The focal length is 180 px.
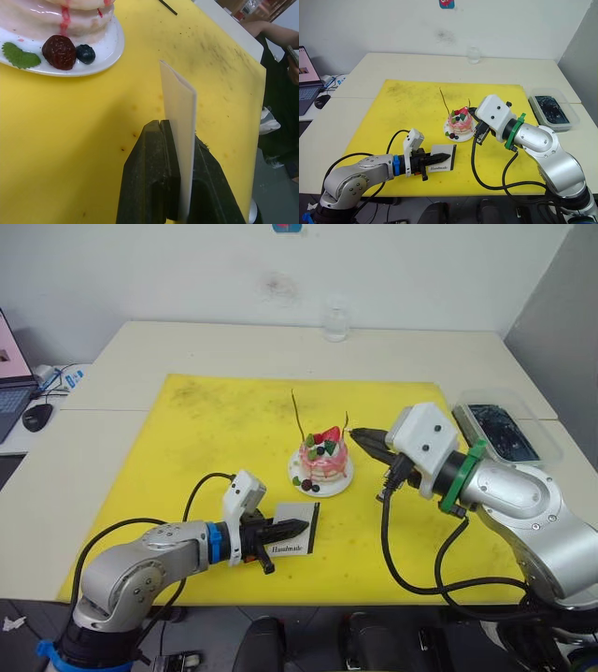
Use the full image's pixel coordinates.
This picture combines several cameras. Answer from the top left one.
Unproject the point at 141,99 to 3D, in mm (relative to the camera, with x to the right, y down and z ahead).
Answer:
(-7, -10, 146)

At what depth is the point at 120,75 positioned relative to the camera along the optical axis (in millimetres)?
149

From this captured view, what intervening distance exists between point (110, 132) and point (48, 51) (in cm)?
5.8

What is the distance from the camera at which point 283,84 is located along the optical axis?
2.698ft

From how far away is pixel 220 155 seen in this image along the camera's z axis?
168mm

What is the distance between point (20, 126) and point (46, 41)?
0.05 metres

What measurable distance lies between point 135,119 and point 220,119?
106mm

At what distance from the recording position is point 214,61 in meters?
0.26

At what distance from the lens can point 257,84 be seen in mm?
293

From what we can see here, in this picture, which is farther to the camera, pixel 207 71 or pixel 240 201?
pixel 207 71

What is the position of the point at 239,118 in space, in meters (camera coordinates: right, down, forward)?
(0.104, 0.007, 0.214)

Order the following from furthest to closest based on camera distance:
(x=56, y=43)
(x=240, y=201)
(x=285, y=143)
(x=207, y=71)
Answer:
(x=285, y=143) > (x=207, y=71) > (x=240, y=201) > (x=56, y=43)

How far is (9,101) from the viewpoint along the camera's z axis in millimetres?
99

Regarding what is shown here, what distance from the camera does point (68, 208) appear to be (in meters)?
0.09

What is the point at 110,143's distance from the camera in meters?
0.11

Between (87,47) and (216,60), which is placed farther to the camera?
(216,60)

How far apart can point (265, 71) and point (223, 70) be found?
0.494 feet

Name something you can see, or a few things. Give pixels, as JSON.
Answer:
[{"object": "box", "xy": [179, 139]}]
